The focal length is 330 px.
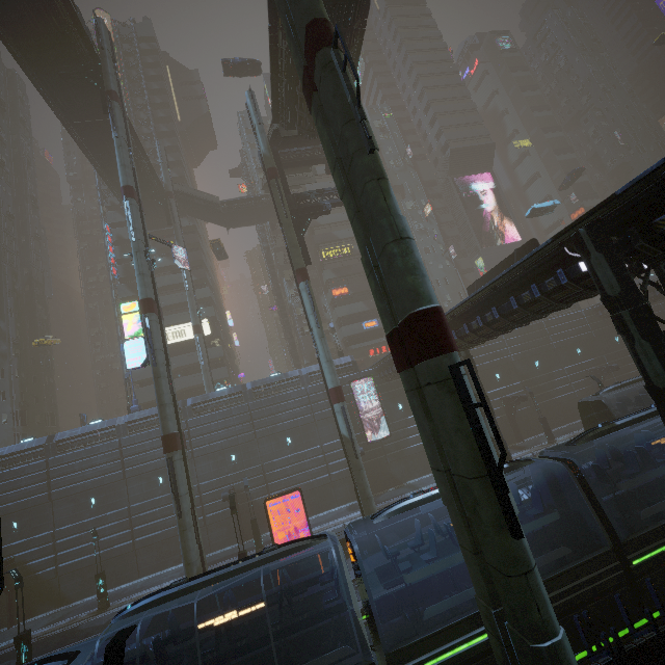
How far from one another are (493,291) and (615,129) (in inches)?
3605

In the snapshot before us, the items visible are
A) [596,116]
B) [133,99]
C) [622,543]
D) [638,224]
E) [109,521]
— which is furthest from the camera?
[596,116]

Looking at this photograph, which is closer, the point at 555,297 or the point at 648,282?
the point at 648,282

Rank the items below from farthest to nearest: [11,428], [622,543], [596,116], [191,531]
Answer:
[596,116] → [11,428] → [191,531] → [622,543]

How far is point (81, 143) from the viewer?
33719mm

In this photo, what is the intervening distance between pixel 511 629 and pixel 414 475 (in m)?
29.2

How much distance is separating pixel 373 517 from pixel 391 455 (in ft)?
79.3

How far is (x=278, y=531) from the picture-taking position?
2998cm

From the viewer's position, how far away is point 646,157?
2844 inches

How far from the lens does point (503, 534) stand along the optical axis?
644 cm

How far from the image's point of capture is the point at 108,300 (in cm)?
7269

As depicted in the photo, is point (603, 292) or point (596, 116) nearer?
point (603, 292)

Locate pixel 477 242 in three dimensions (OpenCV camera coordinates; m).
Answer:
(24.44, -15.15, 56.06)

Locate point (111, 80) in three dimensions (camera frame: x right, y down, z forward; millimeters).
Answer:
(-17598, -20082, 26500)

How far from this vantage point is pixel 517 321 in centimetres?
1573

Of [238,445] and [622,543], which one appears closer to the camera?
[622,543]

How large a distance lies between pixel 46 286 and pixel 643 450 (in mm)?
79393

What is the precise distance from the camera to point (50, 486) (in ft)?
96.6

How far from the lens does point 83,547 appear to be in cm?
2839

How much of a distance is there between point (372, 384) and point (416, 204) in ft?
124

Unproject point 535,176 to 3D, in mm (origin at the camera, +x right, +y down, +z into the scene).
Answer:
(45477, -35009, 74438)

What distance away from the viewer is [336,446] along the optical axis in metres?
33.5

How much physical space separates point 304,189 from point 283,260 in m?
10.7
